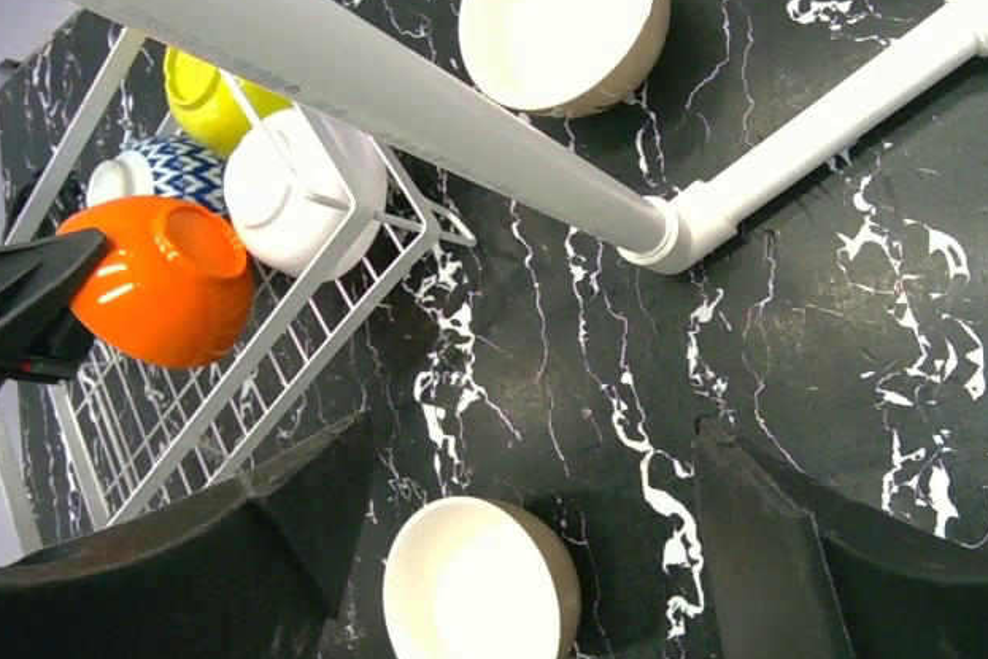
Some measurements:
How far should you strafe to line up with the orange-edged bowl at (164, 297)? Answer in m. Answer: left 0.216 m
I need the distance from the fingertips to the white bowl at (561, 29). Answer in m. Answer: 0.290 m
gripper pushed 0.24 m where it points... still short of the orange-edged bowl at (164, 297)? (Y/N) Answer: N
